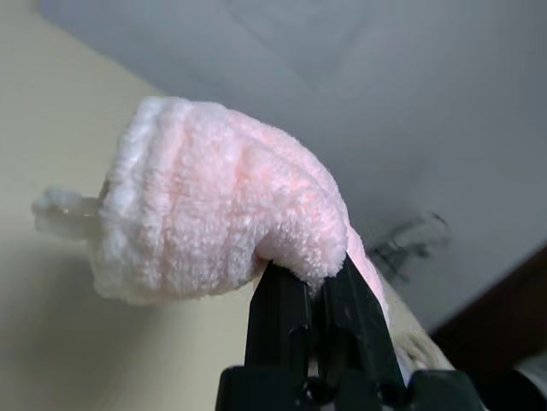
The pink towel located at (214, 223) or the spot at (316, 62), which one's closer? the pink towel located at (214, 223)
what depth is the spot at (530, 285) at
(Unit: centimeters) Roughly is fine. 152 cm
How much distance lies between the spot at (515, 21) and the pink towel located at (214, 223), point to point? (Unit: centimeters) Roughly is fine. 142 cm
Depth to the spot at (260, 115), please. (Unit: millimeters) 1135 mm
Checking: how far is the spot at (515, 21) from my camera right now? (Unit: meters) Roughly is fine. 1.08 m
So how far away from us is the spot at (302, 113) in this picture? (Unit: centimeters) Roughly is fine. 116 cm
